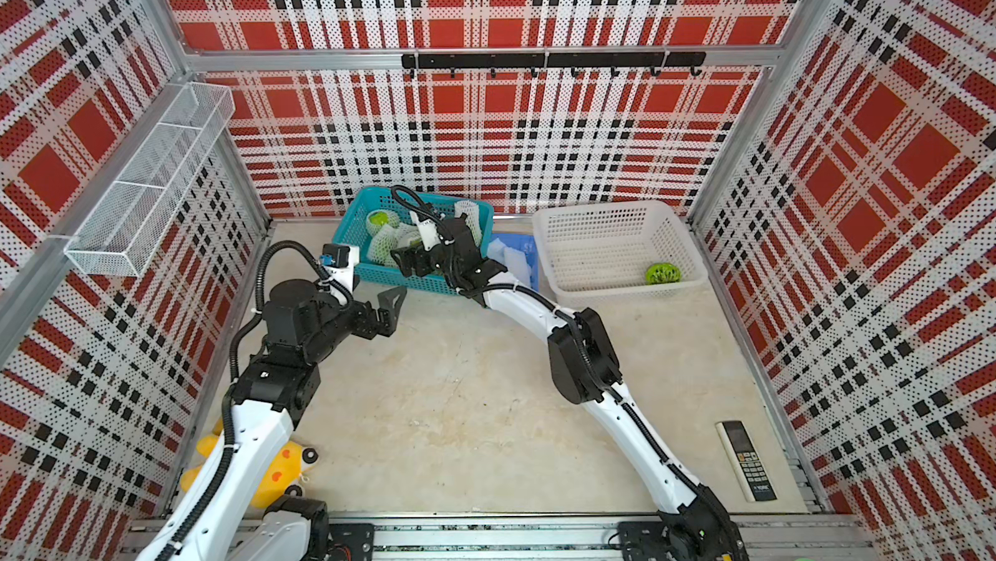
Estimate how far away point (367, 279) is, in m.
1.080
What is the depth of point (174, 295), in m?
0.904
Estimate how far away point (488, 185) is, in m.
1.223
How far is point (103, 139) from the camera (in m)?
0.747
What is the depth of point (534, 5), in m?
0.852
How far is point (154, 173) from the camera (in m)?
0.790
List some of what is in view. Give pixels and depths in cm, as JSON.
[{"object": "teal plastic basket", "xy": [355, 205], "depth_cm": 113.8}, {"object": "black hook rail", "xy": [417, 60], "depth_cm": 89.5}, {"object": "white plastic basket", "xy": [605, 251], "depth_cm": 115.0}, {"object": "stack of white foam nets", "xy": [513, 260], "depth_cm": 109.9}, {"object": "green custard apple", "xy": [657, 273], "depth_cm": 103.1}, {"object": "blue plastic tray", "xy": [522, 242], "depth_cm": 113.5}]
